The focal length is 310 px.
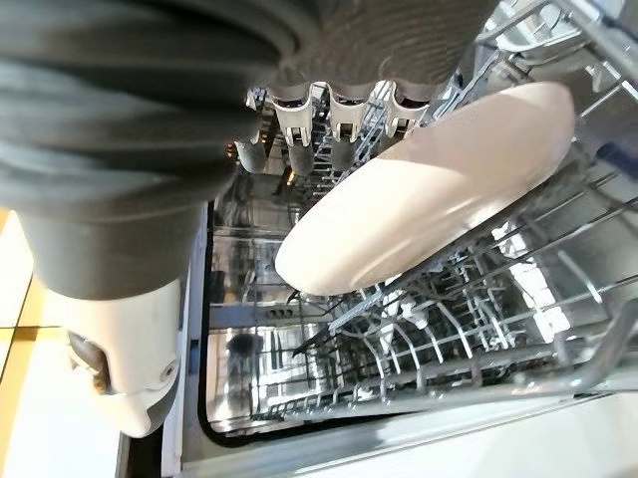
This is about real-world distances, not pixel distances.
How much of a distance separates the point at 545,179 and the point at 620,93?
0.103m

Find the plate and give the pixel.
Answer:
(429, 190)

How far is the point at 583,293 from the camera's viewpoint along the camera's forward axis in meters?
0.244

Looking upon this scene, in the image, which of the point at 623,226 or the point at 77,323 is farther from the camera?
the point at 623,226

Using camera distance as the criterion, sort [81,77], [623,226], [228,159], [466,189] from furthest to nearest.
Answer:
[623,226] > [466,189] > [228,159] > [81,77]

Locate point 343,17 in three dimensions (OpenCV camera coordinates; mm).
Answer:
(8, -47, 62)

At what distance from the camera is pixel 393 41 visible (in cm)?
7.2

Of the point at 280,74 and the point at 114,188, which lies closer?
the point at 114,188

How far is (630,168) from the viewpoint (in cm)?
12.2

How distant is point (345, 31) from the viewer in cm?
6.6

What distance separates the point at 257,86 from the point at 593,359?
0.478 ft

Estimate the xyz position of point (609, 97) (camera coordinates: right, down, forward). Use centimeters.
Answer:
(18.5, -9.5, 18.7)

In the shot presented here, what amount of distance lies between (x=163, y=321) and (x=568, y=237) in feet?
0.775

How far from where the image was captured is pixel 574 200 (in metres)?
0.217

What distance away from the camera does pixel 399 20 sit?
0.218ft

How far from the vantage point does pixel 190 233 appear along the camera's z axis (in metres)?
0.071

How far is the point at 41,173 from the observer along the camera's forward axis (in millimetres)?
50

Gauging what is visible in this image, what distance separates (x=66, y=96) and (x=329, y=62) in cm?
5.5
